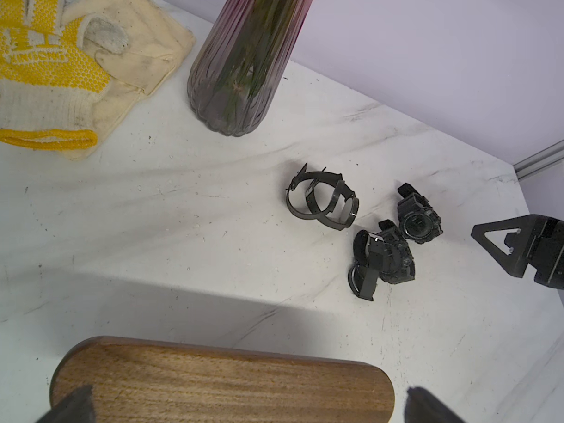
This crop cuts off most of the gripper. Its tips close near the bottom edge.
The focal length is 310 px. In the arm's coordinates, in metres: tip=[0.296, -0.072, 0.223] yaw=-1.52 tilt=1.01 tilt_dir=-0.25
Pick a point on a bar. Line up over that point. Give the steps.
Bar: at (222, 393)
Going straight down, the gripper lands at: (170, 402)
Offset right in the image ≈ 0.032 m
Offset up in the image ≈ 0.004 m
Image right, in the arm's axes = (cos(yaw), sin(yaw)) = (cos(-1.52), sin(-1.52)) = (0.051, -0.999)
Image up, in the arm's axes = (-sin(yaw), cos(yaw)) = (0.999, 0.051)
Move = offset right × image right + offset up × image up = 0.032 × (0.051, -0.999) + 0.004 × (0.999, 0.051) = (0.006, -0.032) m
New position = tip + move = (0.296, -0.072) + (0.006, -0.032) = (0.302, -0.104) m
Length of the move = √(0.006² + (-0.032)²) = 0.033 m
Already lined up (within 0.02 m)? 0.033 ≥ 0.02, so no
